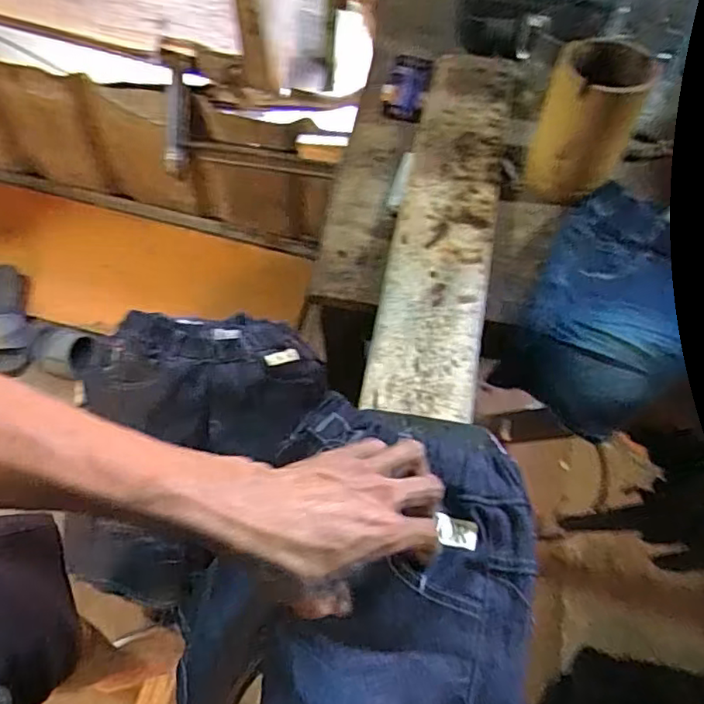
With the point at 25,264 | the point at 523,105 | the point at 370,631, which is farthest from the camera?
the point at 25,264

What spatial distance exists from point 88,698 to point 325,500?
114.9 cm

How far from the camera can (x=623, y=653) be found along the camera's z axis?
1.257 meters

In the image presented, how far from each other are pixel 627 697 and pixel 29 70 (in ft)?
6.576

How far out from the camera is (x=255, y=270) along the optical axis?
163.9 cm

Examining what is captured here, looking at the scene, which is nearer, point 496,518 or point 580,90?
point 496,518

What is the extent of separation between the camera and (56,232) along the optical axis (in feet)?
5.497

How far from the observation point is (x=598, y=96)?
1.827ft

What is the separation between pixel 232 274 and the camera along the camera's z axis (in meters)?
1.636

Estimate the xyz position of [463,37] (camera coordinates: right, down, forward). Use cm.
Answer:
(14.9, -42.2, 78.3)

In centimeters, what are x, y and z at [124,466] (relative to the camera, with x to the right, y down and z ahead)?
(-12.0, 6.0, 30.8)

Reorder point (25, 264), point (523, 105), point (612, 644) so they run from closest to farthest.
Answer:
point (523, 105)
point (612, 644)
point (25, 264)

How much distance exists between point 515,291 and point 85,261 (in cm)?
140.3

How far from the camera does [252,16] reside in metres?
1.233

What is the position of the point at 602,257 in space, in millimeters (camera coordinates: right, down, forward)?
(260, -98, 605)

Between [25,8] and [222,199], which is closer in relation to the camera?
[25,8]

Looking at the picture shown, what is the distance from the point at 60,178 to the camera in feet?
5.655

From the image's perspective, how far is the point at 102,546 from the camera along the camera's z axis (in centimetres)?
102.6

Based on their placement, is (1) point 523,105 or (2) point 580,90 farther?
(1) point 523,105

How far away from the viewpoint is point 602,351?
573 millimetres

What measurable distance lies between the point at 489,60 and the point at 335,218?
0.340m

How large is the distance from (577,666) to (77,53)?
1.840m

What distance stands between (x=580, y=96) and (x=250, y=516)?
1.615 feet
